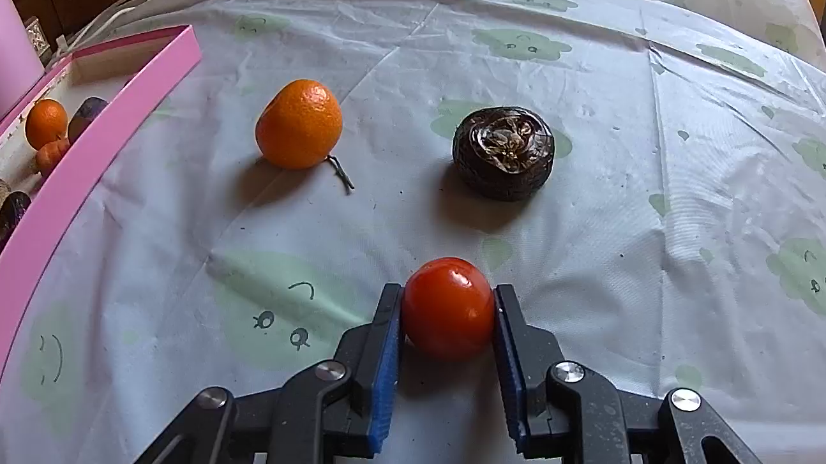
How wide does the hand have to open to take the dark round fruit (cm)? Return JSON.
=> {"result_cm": 4.0}
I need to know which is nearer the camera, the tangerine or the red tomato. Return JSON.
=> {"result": "red tomato"}
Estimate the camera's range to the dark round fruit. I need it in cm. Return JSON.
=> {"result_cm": 14.5}
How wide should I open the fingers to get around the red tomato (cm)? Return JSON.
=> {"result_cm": 2.6}
